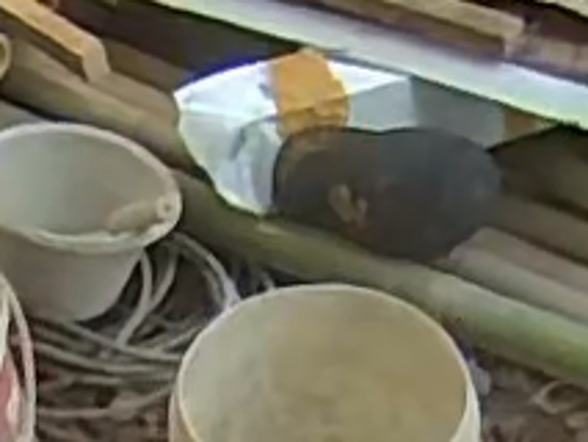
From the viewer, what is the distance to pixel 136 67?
2.191 meters

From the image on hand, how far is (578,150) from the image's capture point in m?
1.910

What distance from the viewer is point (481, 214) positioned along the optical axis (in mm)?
1898

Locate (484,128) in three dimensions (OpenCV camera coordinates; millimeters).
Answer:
(238, -116, 1915)

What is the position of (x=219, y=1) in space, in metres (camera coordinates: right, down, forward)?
(-0.102, -0.302, 2.125)

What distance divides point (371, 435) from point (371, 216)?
0.901 ft

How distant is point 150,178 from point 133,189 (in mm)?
49

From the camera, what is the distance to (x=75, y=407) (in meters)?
1.955

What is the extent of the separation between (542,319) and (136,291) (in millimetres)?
526

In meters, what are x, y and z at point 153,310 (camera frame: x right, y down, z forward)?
(-0.178, 0.114, 1.977)

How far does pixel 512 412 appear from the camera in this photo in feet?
6.185

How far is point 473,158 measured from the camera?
1.902 m

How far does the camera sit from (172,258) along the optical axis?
197.0 centimetres

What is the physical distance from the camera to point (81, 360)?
1.967m

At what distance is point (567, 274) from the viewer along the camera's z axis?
1.861 metres

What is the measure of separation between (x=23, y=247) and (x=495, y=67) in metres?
0.616
